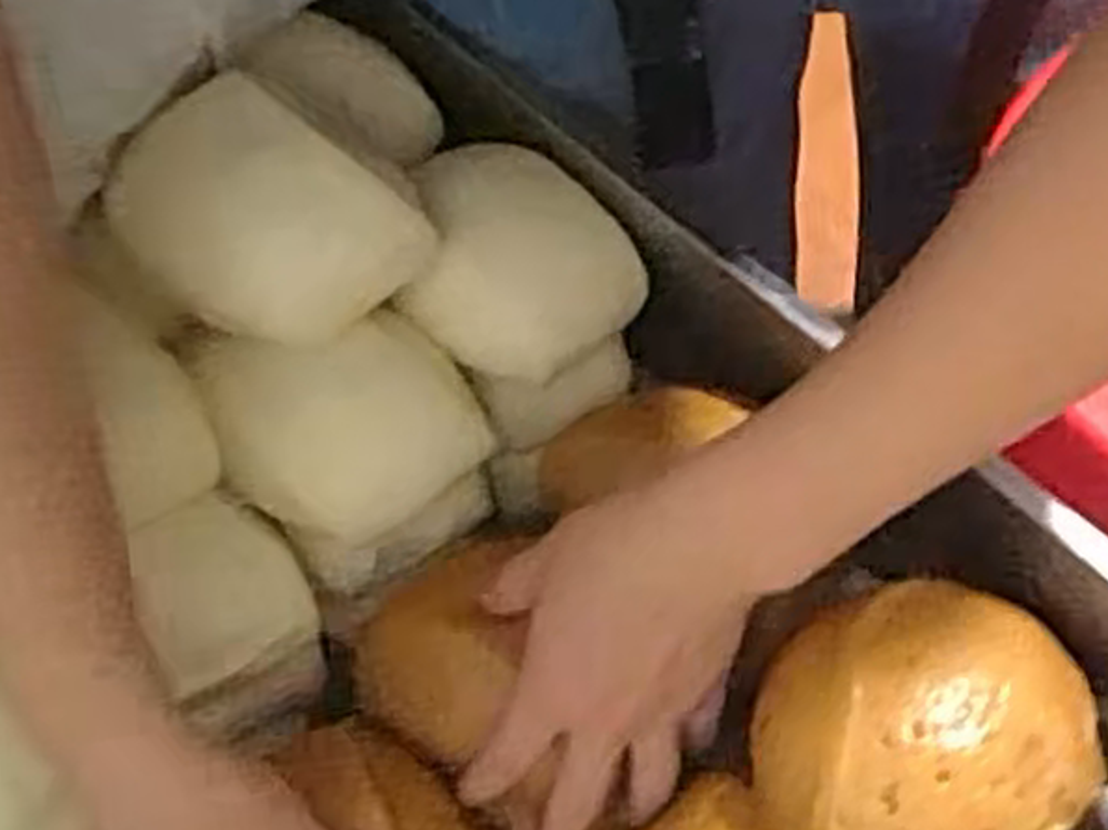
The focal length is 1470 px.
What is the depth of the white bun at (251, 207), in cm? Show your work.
Endpoints: (139, 131), (383, 302)
True size ~ 10.7 cm
Apparent size = sqrt((383 - 139)**2 + (302 - 131)**2) = 298 px
Distance from the camera = focal length * true size / apparent size = 1470 * 10.7 / 298 = 52.8 cm
